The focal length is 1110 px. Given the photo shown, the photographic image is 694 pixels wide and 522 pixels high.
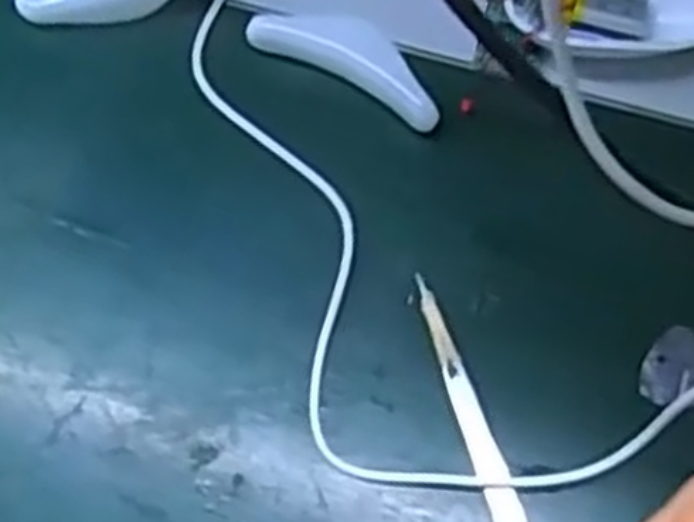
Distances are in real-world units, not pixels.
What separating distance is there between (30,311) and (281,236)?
0.105m

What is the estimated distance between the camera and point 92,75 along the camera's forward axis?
1.550 ft

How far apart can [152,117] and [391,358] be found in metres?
0.144

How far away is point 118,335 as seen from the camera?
0.441 meters

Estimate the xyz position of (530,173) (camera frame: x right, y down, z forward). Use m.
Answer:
(0.075, -0.036, 0.460)

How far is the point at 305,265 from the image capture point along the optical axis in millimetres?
446

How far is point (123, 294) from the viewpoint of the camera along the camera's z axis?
44.7 centimetres

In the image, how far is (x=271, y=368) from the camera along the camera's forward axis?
1.428ft

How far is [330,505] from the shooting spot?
1.368ft

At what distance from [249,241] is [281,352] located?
48mm

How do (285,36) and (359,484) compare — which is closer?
(359,484)

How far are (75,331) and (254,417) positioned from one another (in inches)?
3.16

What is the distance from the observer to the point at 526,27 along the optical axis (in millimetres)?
465

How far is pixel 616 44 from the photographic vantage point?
465 mm

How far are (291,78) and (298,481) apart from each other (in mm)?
171

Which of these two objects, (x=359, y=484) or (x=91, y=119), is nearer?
(x=359, y=484)

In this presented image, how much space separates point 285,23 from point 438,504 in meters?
0.204

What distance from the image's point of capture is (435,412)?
430 millimetres

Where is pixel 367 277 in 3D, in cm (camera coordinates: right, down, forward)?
(0.8, 0.6, 44.4)

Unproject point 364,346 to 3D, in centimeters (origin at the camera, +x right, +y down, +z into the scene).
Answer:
(0.7, 3.4, 43.9)
